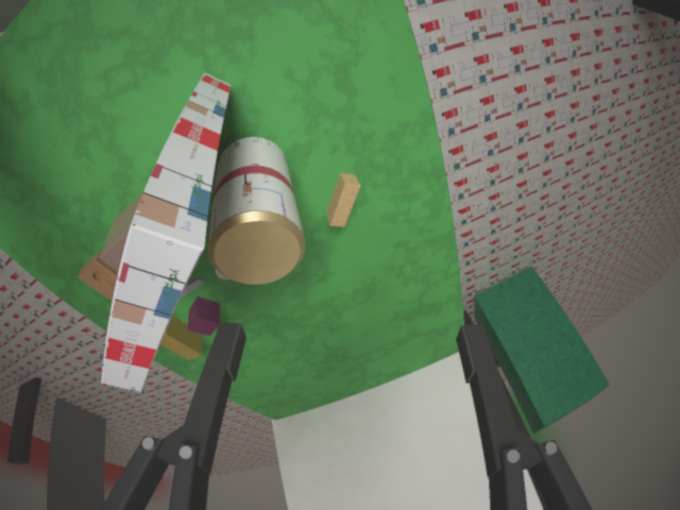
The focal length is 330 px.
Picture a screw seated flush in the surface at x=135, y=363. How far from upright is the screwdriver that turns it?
0 degrees.
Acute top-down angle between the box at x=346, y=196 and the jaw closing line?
71 degrees.
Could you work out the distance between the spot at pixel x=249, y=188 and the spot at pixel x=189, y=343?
30.8 cm.
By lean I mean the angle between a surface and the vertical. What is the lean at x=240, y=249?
90 degrees.
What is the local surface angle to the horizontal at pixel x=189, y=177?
90 degrees.
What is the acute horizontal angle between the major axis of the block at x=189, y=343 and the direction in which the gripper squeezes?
67 degrees.
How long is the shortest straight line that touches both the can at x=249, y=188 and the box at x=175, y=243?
2.3 cm.
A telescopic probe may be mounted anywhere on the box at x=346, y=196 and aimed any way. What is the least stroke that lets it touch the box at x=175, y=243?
13.6 cm.
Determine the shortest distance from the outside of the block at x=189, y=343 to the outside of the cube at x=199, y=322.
2.7 cm.
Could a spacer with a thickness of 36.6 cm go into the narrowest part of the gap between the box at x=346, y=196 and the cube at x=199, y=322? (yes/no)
No.
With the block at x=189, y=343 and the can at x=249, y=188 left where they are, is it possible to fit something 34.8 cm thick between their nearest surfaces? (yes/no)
No.
